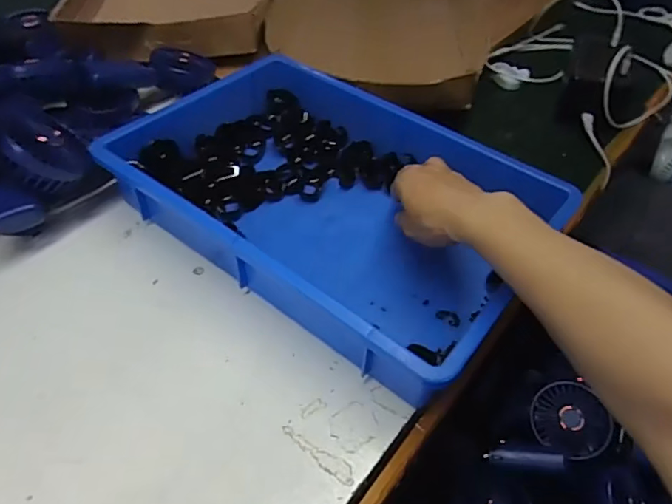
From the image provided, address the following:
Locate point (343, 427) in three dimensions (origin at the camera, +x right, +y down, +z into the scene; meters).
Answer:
(0.006, 0.144, 0.431)

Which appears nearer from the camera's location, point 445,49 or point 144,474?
point 144,474

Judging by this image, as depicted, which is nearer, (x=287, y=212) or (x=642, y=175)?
(x=287, y=212)

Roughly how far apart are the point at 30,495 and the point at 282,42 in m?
0.676

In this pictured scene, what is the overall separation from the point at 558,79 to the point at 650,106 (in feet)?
0.497

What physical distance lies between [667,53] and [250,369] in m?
1.003

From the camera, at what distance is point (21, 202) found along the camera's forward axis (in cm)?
50.8

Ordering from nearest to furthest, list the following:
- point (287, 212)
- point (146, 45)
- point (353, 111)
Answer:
point (287, 212) < point (353, 111) < point (146, 45)

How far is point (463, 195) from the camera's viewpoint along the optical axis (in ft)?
1.456

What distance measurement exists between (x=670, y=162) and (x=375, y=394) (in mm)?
926

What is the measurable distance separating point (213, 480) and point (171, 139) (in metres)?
0.380

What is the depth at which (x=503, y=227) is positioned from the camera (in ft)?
1.330

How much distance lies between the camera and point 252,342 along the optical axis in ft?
1.596

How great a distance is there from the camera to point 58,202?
0.598m

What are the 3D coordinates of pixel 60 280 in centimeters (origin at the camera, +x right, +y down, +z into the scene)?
(-27.1, 2.8, 52.4)

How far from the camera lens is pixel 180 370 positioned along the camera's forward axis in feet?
1.524

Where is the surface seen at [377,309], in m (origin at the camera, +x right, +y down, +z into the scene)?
(0.040, 0.056, 0.510)

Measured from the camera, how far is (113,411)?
0.436 metres

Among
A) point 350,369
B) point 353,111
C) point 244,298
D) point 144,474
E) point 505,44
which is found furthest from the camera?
point 505,44

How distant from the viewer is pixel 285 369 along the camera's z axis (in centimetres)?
46.6

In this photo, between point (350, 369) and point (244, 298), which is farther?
point (244, 298)

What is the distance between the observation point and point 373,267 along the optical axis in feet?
1.816

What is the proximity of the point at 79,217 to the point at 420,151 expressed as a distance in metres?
0.396
